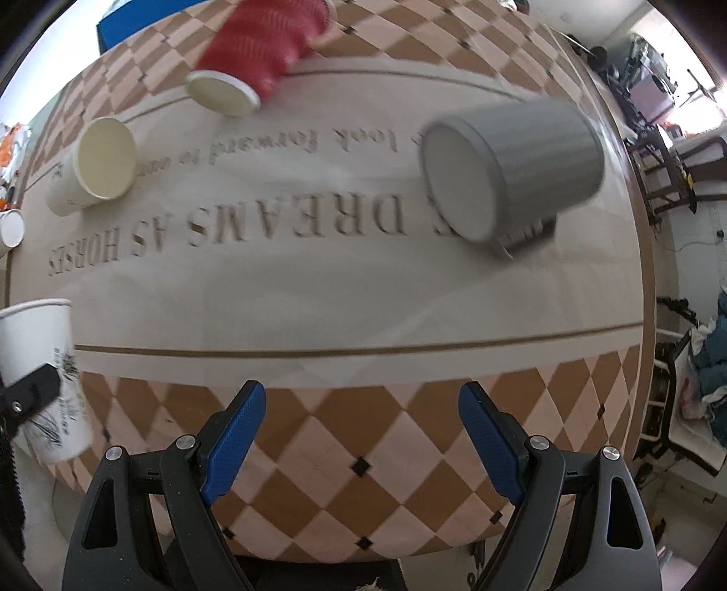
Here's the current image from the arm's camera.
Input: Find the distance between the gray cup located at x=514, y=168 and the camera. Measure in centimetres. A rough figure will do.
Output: 10 centimetres
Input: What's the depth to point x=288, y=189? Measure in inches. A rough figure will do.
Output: 6 inches
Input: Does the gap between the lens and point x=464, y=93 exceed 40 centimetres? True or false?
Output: False
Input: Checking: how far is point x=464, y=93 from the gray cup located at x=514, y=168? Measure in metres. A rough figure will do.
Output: 0.13 metres
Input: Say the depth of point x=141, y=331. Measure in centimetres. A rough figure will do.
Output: 15 centimetres
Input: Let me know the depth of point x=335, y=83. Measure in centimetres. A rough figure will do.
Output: 16 centimetres
